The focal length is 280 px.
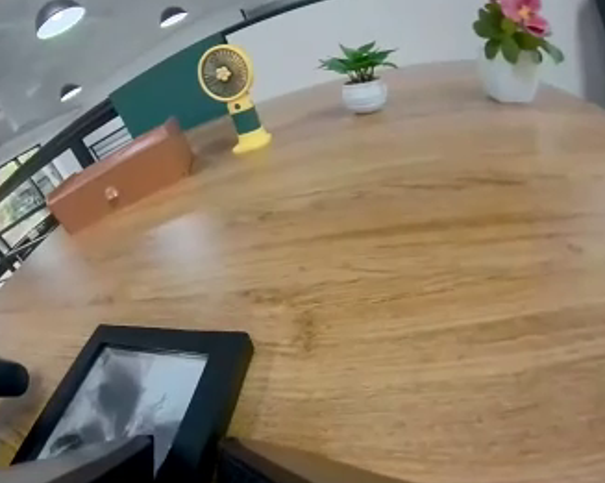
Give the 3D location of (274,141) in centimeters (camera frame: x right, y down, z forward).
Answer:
(-3.4, -14.4, 41.5)

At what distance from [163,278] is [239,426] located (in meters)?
0.141

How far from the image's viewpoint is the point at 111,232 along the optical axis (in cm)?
31.7

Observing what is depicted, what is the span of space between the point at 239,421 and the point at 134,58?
655.4cm

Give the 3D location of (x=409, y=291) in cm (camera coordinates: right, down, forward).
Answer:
(5.5, 2.3, 14.8)

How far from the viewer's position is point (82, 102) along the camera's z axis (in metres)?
4.580

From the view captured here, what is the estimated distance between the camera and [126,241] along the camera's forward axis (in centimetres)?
27.6

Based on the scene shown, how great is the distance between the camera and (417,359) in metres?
0.117

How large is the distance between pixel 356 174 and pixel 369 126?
13.8 centimetres

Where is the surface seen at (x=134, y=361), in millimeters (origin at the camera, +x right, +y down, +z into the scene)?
(-87, 64, 121)

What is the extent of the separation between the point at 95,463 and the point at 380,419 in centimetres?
10.1

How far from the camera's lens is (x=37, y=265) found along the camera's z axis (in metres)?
0.315

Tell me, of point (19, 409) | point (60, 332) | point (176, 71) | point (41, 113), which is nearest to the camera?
point (19, 409)

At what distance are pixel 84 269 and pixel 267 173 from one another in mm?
239

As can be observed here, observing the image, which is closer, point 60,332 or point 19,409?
point 19,409

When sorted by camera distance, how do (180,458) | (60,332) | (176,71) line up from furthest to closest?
(176,71), (60,332), (180,458)

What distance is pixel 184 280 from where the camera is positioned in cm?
19.2

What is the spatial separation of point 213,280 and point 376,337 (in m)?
0.111

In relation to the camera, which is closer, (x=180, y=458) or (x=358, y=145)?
(x=180, y=458)

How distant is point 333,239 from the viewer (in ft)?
0.644

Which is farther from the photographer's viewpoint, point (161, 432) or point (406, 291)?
point (406, 291)

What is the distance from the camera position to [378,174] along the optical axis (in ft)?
0.848

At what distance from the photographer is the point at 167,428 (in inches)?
3.50
